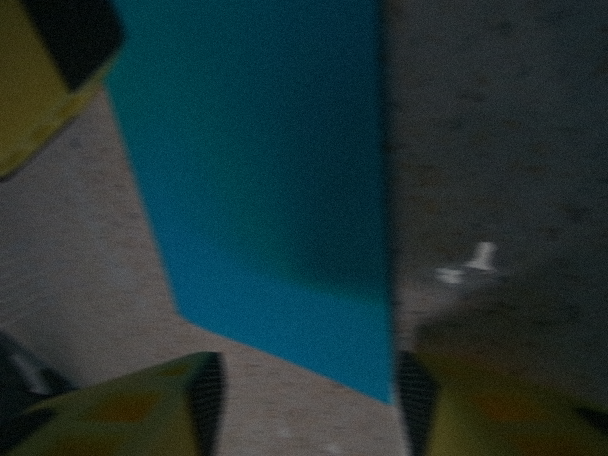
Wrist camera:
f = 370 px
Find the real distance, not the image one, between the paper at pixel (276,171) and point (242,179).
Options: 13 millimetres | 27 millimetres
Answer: 13 millimetres
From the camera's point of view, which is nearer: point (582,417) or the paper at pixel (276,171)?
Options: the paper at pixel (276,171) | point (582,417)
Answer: point (582,417)
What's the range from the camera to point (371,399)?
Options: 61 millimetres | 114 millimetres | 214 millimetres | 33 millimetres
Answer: 114 millimetres
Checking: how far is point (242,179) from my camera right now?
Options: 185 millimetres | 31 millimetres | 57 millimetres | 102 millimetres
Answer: 102 millimetres
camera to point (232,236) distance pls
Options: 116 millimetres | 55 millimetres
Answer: 116 millimetres
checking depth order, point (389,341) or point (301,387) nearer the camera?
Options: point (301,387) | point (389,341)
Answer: point (389,341)
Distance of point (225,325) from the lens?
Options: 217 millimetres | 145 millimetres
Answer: 145 millimetres
